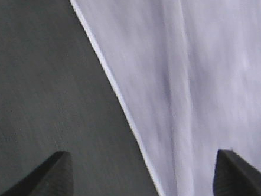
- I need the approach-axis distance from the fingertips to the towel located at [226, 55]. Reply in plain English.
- 19.2 centimetres from the fingertips.
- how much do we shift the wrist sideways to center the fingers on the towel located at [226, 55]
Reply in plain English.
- Probably 8.9 centimetres to the right.
